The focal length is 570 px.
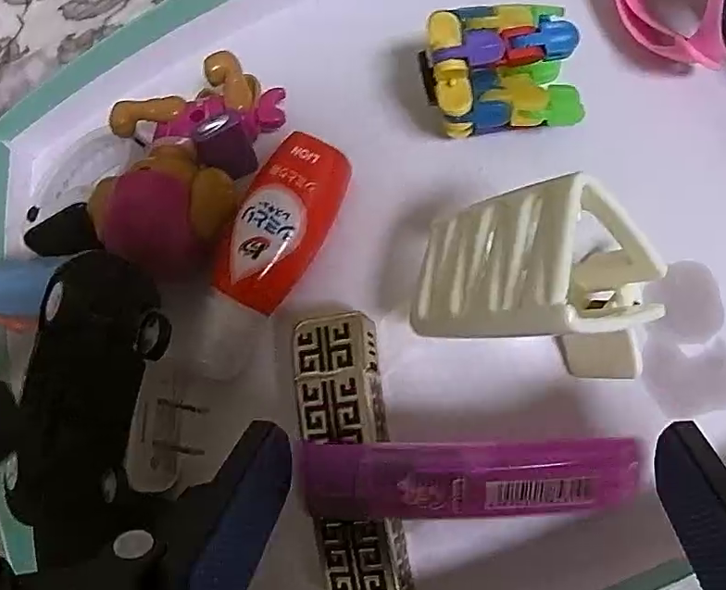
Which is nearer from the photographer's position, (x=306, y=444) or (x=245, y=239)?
(x=306, y=444)

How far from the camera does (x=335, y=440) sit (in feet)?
0.46

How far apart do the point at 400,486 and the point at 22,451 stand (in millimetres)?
93

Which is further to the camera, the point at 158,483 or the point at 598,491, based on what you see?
the point at 158,483

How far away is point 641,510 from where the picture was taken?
0.13 m

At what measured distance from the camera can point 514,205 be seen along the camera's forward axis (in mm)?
110

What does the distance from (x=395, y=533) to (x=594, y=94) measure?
142mm

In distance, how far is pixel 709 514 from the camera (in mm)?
78

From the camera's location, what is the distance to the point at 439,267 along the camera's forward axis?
0.13m

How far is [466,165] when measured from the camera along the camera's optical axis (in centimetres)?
16.6

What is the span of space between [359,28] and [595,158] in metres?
0.10

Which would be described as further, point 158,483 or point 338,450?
point 158,483

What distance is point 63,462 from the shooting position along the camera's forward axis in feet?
0.41

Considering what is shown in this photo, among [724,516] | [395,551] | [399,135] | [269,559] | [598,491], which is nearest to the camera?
[724,516]

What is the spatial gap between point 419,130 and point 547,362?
82mm

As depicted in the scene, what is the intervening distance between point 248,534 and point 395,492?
1.54 inches

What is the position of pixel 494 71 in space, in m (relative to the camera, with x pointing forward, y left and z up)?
(0.143, -0.034, 0.061)

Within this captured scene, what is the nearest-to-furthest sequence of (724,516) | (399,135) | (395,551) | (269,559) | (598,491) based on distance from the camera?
1. (724,516)
2. (598,491)
3. (395,551)
4. (269,559)
5. (399,135)

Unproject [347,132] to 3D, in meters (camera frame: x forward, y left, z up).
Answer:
(0.181, 0.006, 0.053)

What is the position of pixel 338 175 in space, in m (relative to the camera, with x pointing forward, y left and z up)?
(0.161, 0.008, 0.034)

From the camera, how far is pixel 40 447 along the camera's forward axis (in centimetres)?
12.0

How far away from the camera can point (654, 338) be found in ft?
0.45

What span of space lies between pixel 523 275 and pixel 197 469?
0.12m
